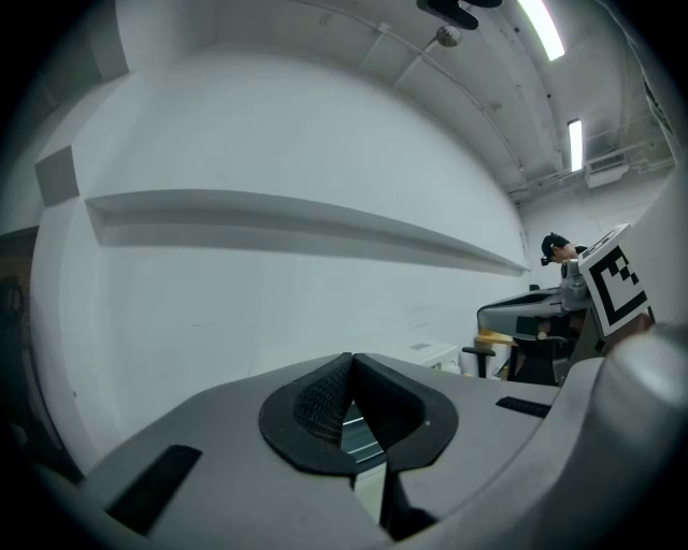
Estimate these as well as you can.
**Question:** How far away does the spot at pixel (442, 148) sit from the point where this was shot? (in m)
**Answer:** 1.054 m.

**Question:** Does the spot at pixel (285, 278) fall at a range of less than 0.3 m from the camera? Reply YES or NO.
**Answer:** NO.

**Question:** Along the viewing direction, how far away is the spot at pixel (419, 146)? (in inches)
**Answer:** 35.4 in.

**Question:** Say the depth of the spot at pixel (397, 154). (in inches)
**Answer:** 30.4 in.

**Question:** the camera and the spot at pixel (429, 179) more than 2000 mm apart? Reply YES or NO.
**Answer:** NO.

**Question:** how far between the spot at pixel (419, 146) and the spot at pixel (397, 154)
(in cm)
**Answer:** 32.9 cm.

